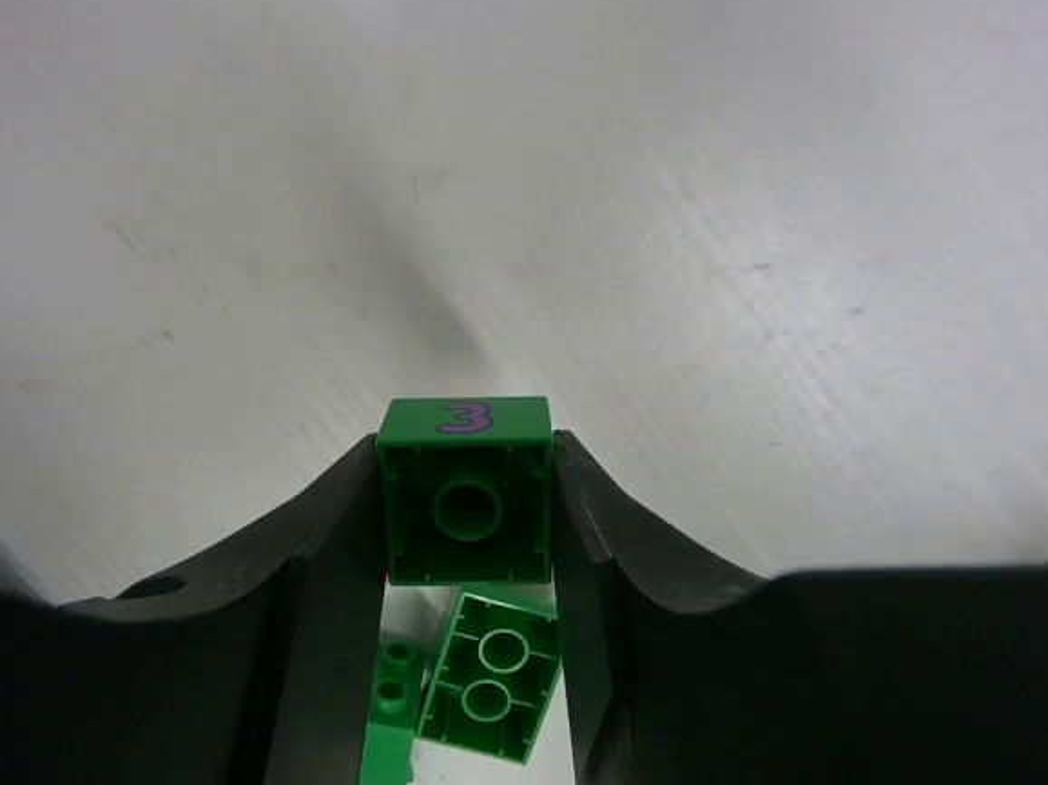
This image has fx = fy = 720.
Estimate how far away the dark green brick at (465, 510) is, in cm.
13.8
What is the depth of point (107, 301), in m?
0.18
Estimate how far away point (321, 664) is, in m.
0.09
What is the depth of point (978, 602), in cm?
3.3
